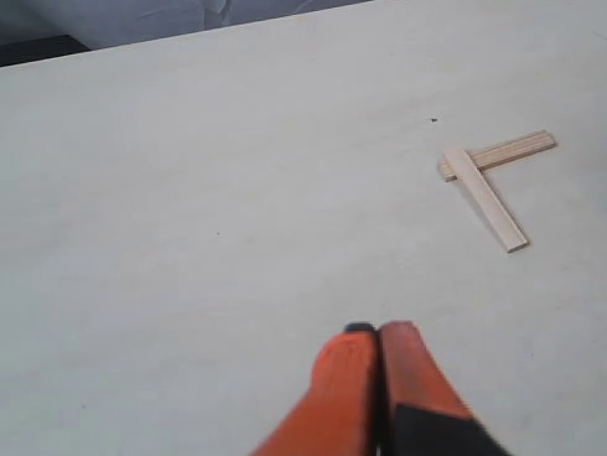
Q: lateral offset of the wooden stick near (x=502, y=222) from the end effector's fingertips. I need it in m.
0.102 m right
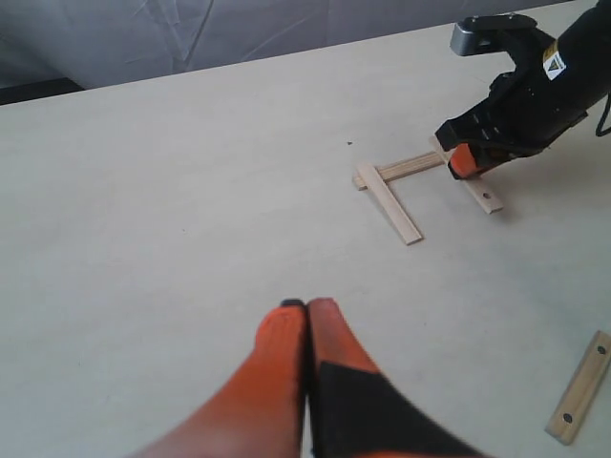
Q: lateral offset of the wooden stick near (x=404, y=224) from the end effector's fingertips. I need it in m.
0.104 m right
